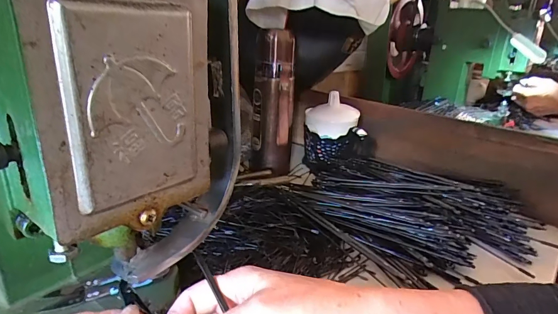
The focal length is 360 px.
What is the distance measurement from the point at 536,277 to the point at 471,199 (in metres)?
0.115

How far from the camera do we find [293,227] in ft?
1.393

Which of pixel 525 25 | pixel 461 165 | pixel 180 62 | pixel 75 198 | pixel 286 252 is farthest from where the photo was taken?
pixel 525 25

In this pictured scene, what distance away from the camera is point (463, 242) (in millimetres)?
425

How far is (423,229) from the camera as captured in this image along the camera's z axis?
0.415 metres

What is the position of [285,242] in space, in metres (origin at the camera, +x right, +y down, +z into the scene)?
(0.007, 0.096, 0.409)

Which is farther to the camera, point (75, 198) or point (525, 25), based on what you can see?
point (525, 25)

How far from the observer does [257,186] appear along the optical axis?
0.481 metres

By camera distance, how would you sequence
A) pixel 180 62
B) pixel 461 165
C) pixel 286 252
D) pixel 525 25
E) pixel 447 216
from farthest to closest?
pixel 525 25, pixel 461 165, pixel 447 216, pixel 286 252, pixel 180 62

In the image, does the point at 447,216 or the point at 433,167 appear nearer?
the point at 447,216

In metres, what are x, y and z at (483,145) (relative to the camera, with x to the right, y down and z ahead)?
(0.302, -0.017, 0.539)

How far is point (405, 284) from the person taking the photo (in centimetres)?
37.0

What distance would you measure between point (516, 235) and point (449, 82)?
710 millimetres

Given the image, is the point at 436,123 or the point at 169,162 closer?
the point at 169,162

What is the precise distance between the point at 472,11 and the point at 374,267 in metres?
0.938

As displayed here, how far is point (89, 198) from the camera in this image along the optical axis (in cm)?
17.1

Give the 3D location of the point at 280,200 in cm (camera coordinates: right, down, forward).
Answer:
(0.2, 5.5, 45.9)

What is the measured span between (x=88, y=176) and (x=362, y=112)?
53.2cm

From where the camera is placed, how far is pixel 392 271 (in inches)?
14.78

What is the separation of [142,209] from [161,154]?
0.033 meters

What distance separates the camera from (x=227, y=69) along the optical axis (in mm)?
252

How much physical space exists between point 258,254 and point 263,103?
0.862 ft

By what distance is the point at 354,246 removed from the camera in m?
0.411
